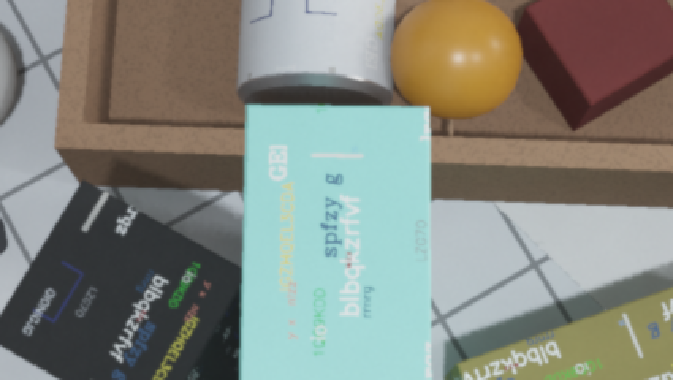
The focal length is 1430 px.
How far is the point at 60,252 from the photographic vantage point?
49.6cm

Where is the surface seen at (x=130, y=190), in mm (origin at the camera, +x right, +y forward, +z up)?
(-102, 708, 0)

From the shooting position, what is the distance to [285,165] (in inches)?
16.62

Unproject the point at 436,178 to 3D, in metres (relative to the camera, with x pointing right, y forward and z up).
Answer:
(0.046, 0.665, 0.006)

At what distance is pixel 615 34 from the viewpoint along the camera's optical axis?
67.5 cm

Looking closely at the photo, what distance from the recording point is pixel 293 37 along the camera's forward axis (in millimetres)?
647

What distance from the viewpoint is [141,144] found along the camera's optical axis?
0.64 meters

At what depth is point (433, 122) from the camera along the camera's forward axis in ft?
2.34

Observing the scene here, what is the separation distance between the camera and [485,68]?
638 millimetres

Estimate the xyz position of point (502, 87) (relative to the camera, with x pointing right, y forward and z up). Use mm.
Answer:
(75, 648, 46)

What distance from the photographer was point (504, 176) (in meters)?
0.66

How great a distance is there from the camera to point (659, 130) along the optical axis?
0.71 metres
